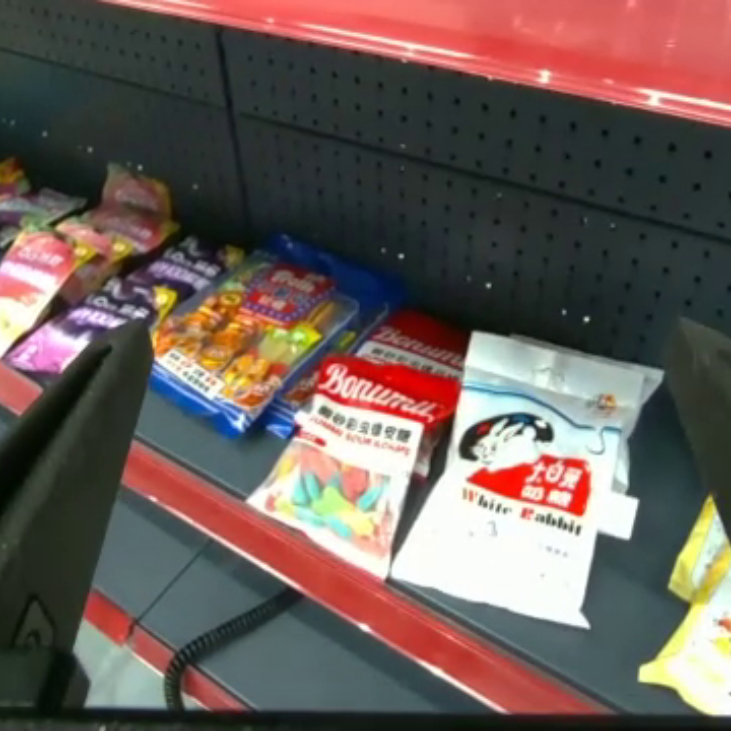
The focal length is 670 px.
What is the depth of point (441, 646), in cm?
48.1
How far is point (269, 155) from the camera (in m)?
0.70
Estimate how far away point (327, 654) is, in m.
0.85
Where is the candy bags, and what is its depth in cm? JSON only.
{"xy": [356, 425], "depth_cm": 55.2}
